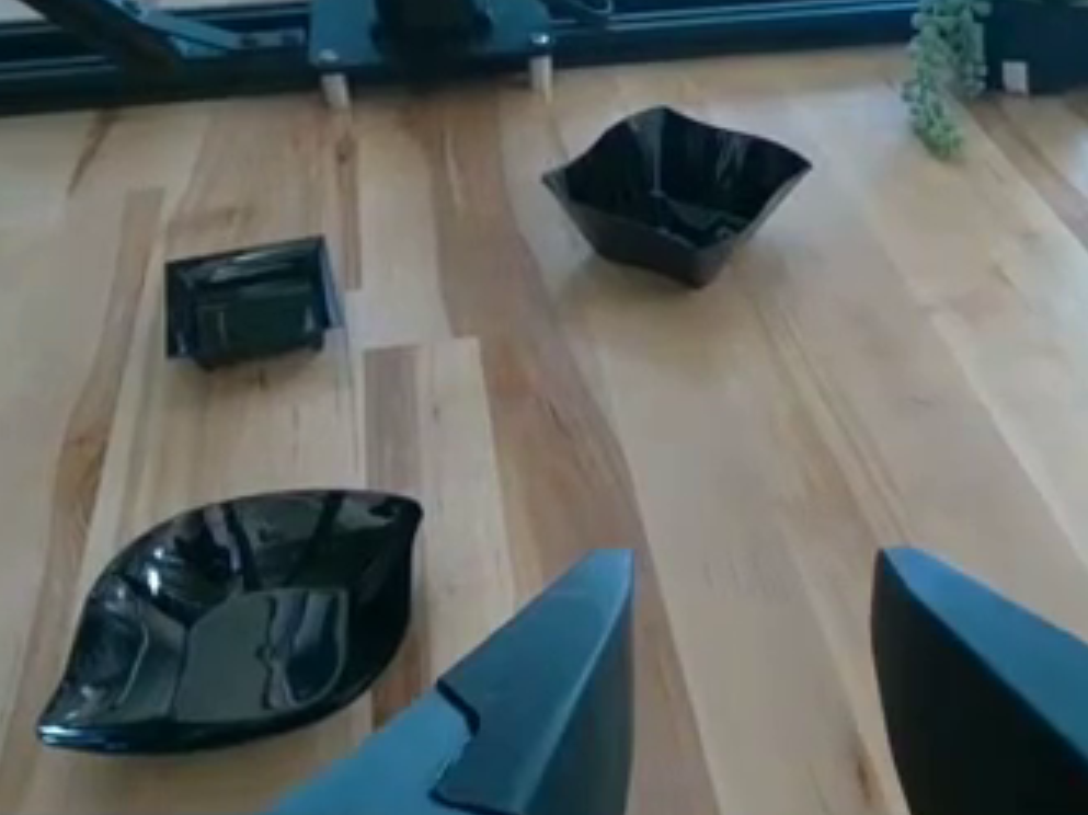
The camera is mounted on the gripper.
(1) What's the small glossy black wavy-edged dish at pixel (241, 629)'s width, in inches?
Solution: 3.7 in
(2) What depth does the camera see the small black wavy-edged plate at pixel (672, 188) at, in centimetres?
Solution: 47.9 cm
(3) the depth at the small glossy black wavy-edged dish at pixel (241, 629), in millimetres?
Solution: 310 mm
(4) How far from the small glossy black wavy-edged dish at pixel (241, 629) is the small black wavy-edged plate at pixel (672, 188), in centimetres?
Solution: 26.7 cm
